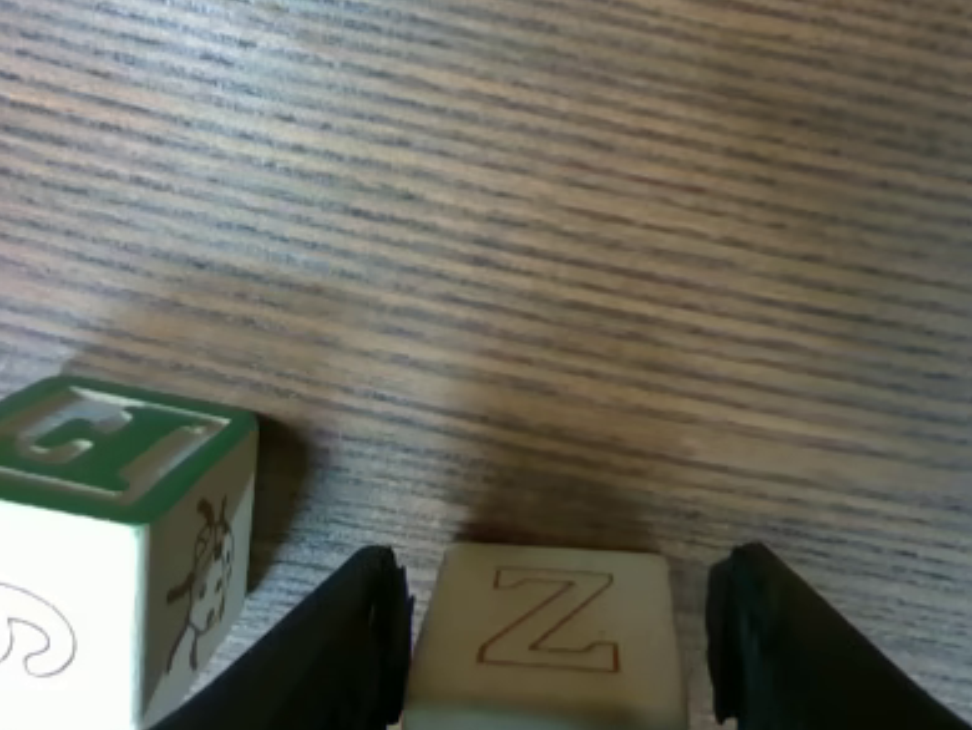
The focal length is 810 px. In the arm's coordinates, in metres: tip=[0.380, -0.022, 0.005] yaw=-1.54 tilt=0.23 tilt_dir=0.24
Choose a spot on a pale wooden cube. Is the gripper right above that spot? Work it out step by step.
Pale wooden cube: pixel (549, 673)
Spot straight below the gripper: (563, 590)
Gap right in the image ≈ -0.001 m
Gap up in the image ≈ -0.002 m
Image right, in the arm's axes = (cos(yaw), sin(yaw)) = (cos(-1.54), sin(-1.54)) = (0.031, -1.000)
Image up, in the arm's axes = (-sin(yaw), cos(yaw)) = (1.000, 0.031)
Move = gap right · image right + gap up · image up = -0.001 · (0.031, -1.000) + (-0.002) · (1.000, 0.031) = (-0.002, 0.001) m
Target = tip + move = (0.380, -0.022) + (-0.002, 0.001) = (0.378, -0.021) m
Length of the move = √((-0.002)² + 0.001²) = 0.002 m
Lined up (within 0.02 m)? 0.002 < 0.02, so yes
